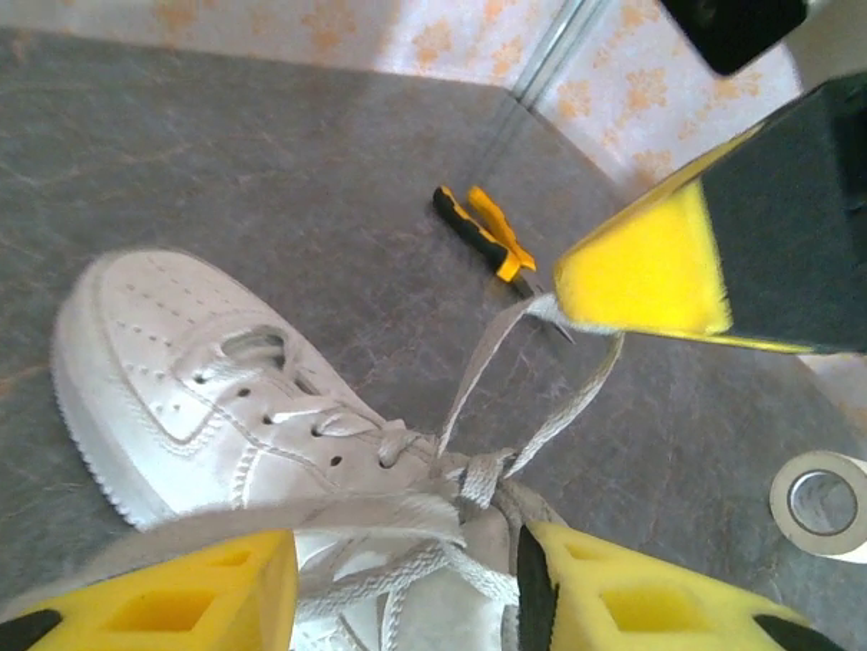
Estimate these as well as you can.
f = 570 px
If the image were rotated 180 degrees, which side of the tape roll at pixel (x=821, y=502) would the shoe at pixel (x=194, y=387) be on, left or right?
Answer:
Right
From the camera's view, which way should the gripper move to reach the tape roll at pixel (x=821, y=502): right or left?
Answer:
Right
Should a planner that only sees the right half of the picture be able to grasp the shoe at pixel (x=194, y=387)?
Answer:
No
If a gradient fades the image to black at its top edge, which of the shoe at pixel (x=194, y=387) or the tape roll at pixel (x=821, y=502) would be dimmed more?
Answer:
The shoe
